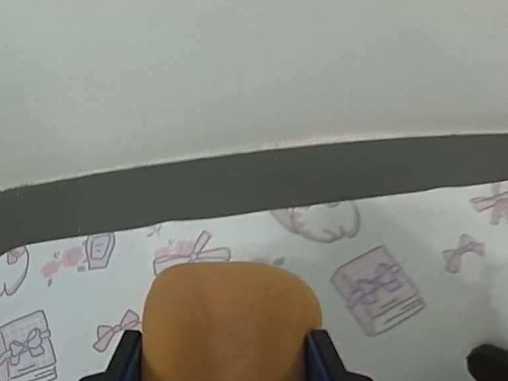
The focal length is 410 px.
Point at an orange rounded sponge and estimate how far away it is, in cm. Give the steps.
Position in the image: (225, 330)
Opposite edges: (142, 356), (303, 356)
Size in the image = 303 − 142 = 161 px
Real size ≈ 4.4 cm
Distance = focal length × real size / size in the image = 410 × 4.4 / 161 = 11.2 cm
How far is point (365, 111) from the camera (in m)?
0.236
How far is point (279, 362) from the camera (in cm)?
10.5
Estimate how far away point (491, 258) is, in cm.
19.1
